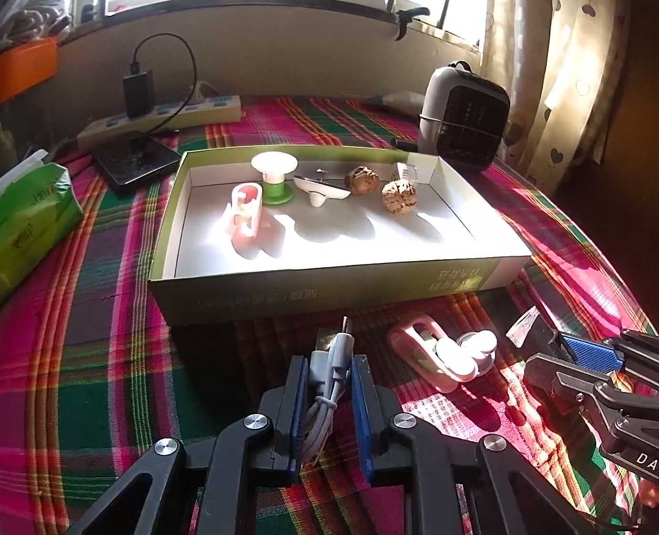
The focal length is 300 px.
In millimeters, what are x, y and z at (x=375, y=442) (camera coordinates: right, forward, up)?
(13, 69, -47)

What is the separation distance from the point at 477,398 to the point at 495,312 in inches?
2.83

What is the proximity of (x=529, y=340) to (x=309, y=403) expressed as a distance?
0.409 feet

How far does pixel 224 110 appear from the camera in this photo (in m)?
0.350

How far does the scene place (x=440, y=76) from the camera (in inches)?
10.76

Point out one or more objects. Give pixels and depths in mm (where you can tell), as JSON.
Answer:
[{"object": "black tablet", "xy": [136, 160], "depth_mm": 251}, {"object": "coiled white USB cable", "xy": [330, 375]}, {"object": "green tissue pack", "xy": [17, 231]}, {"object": "pink clip", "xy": [246, 208], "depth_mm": 194}, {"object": "green cardboard box", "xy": [328, 289], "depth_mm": 150}, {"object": "charger", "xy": [137, 95], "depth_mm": 298}]

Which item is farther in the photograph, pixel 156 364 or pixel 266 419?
pixel 156 364

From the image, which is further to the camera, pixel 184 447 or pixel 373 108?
pixel 373 108

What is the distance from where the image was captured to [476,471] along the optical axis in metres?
0.057

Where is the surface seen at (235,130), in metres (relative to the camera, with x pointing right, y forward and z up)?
(-0.121, 0.340, 0.179)

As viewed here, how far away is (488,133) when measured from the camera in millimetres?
312

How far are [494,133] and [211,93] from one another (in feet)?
1.445

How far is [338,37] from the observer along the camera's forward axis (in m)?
0.448

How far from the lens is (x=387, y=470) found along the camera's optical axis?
6.1 cm

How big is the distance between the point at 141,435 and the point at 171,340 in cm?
5.4

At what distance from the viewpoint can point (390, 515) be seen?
92 millimetres

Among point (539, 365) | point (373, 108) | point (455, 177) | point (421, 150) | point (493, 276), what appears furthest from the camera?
point (373, 108)

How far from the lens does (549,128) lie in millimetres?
643
